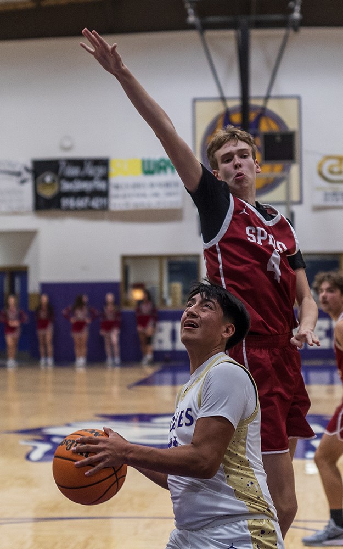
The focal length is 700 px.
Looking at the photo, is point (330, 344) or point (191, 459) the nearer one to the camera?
point (191, 459)

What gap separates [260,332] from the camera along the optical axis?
272 cm

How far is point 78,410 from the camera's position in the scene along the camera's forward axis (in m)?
9.20

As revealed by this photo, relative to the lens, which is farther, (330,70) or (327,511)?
(330,70)

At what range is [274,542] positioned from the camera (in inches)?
88.5

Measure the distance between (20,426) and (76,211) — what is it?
11.0 metres

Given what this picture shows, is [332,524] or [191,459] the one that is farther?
[332,524]

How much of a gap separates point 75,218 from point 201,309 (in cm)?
1649

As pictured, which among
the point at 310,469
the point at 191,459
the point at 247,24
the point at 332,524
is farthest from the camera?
the point at 247,24

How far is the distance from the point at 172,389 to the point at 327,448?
7308 mm

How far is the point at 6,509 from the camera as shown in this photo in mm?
4711

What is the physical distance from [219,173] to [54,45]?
672 inches

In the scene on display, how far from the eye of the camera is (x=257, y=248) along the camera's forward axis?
9.03 ft

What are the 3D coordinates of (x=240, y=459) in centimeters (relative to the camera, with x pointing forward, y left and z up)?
(228, -22, -60)

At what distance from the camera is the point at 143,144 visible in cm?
1841

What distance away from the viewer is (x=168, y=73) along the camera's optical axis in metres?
18.4

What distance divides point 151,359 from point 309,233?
17.1 ft

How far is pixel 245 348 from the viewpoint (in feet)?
8.95

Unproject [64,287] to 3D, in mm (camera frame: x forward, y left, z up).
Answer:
(18406, 2828, -355)

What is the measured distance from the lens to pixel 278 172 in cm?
1783

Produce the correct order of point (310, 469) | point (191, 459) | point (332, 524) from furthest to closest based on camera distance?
point (310, 469) > point (332, 524) > point (191, 459)

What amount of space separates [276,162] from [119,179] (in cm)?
523

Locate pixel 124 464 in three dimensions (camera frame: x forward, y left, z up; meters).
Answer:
(2.21, 0.15, -0.60)
